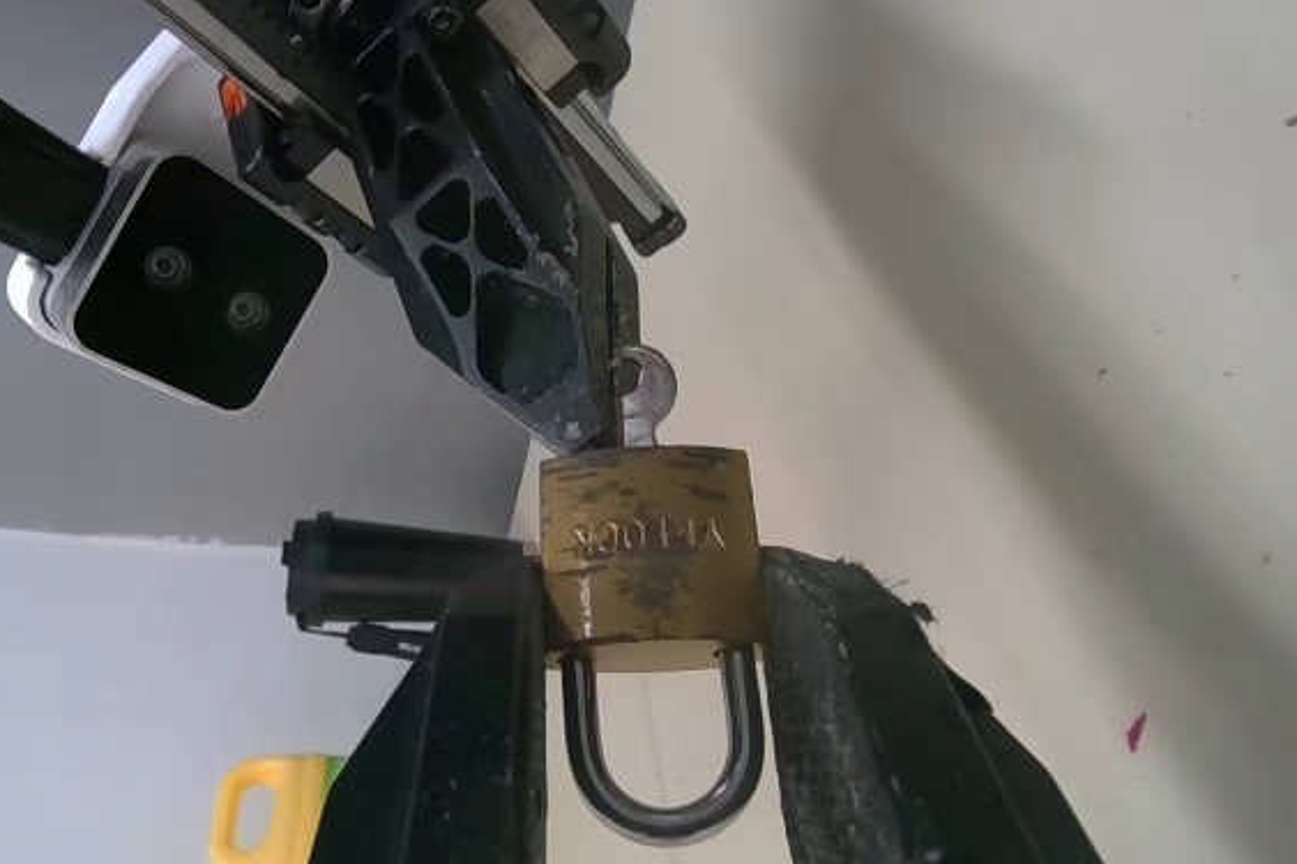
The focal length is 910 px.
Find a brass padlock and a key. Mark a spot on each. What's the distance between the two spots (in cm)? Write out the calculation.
Brass padlock: at (646, 547), depth ≈ 9.7 cm
Key: at (636, 395), depth ≈ 11.6 cm
Difference in the image plane ≈ 1.8 cm
Depth difference = 11.6 - 9.7 = 1.9 cm
Distance = √(difference in the image plane² + depth difference²) = √(1.8² + 1.9²) = 2.6 cm
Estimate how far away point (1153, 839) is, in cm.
13.8
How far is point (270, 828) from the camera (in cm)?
66.3
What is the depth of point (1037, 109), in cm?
17.7
